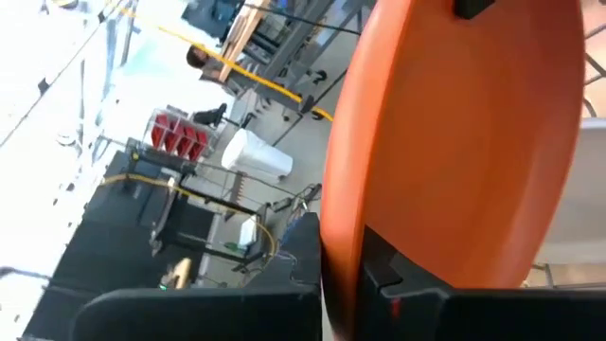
<question>Need to know if the point at [370, 313] is further from the camera than the point at [347, 46]. Return JSON.</question>
<answer>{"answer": false}</answer>
<question>From this vantage point, how far off is the point at [169, 248]? Measure in centimeters. A rough figure will do. Return JSON.</question>
<answer>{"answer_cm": 292}</answer>
<question>Which sits further from the lens, the point at [392, 278] or the point at [243, 196]? Return JSON.</question>
<answer>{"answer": "point at [243, 196]"}</answer>
<question>How far off is the point at [364, 114] from whoever took this picture? Measure in centimeters. A rough figure will do. Return JSON.</question>
<answer>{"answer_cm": 7}</answer>
<question>From this vantage point, how far off is the point at [530, 197]? Measure in centimeters. A rough figure will do. Return JSON.</question>
<answer>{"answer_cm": 17}</answer>
